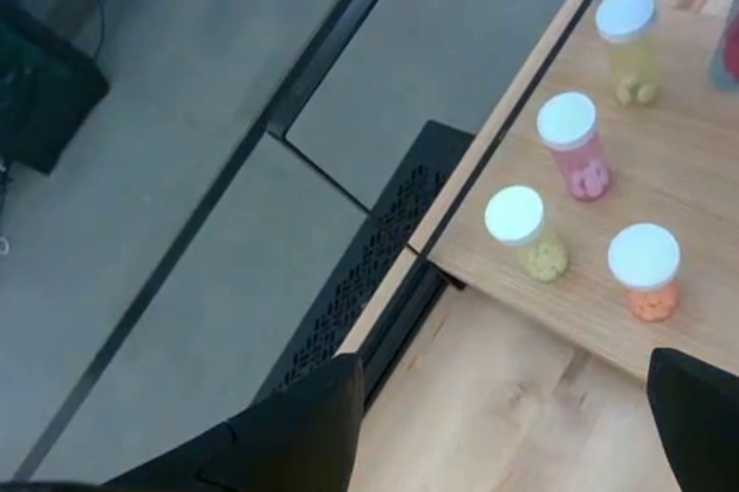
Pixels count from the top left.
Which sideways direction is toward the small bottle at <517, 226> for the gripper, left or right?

right

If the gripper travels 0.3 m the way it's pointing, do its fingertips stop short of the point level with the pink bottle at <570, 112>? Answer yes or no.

no

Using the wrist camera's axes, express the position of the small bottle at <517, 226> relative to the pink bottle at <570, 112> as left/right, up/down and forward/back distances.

0.024 m to the left, 0.051 m down, 0.009 m back

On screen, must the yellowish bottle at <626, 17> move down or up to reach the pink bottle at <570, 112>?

down

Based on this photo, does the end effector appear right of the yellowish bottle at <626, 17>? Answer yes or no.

no

